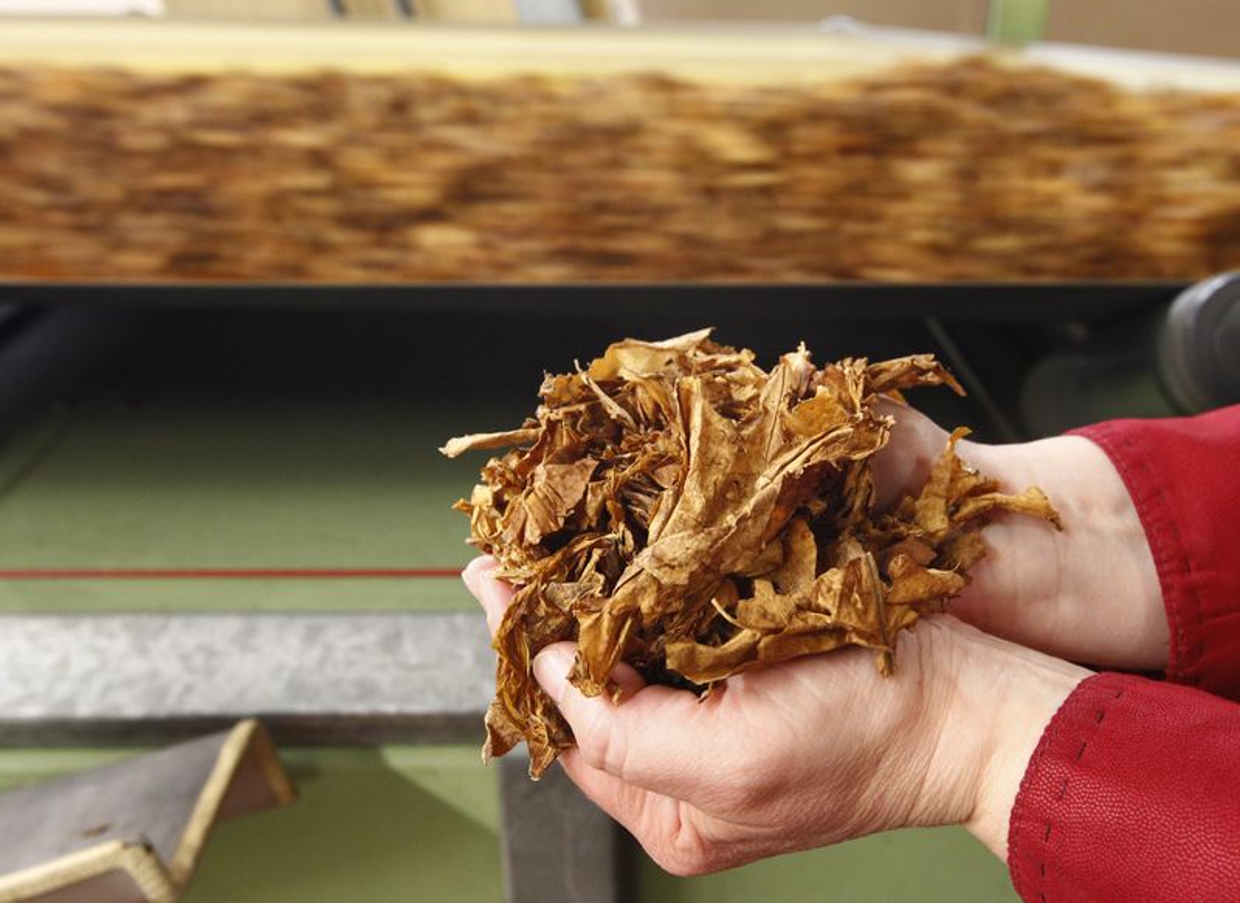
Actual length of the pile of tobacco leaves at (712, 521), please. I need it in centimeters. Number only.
19.0
